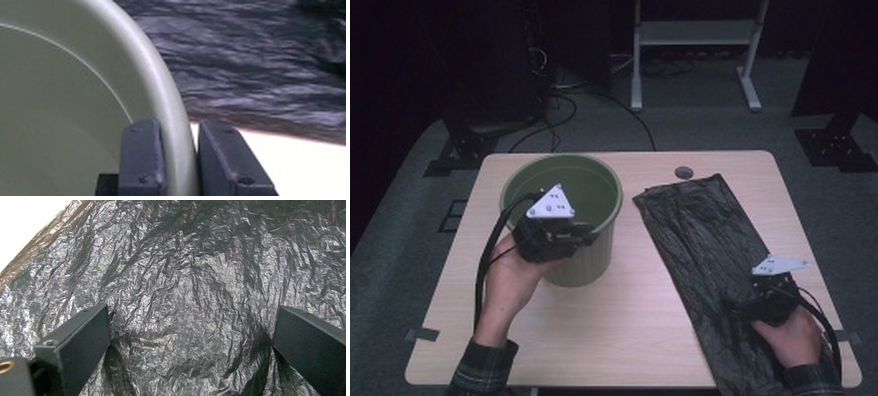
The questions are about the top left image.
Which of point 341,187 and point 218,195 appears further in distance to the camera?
point 341,187

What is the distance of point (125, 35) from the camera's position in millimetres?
137

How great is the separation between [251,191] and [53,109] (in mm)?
141

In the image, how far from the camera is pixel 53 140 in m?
0.201

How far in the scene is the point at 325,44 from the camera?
1.307ft

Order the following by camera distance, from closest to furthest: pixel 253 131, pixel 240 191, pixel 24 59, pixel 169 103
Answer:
pixel 240 191, pixel 169 103, pixel 24 59, pixel 253 131

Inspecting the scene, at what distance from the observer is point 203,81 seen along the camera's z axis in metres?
0.370

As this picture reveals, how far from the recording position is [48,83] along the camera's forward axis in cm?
18.9

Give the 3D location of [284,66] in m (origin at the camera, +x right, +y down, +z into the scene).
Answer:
(0.102, -0.028, 0.379)

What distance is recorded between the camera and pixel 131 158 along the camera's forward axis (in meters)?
0.085

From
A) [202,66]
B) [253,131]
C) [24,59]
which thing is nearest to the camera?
[24,59]

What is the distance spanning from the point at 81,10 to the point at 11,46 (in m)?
0.052

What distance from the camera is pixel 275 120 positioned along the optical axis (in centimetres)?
34.3

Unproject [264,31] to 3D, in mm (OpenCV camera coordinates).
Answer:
(91, -65, 412)

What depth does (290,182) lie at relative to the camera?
1.019ft

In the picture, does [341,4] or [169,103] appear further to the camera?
[341,4]

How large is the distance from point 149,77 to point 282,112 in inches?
9.76

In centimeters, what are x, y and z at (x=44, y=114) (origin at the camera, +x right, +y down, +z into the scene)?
(-6.5, 0.8, 19.8)

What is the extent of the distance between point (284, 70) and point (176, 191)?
306 mm

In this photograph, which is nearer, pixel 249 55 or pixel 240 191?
pixel 240 191

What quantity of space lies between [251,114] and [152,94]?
24.1cm

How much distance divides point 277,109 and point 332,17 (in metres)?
0.137

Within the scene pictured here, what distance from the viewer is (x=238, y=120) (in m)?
0.343
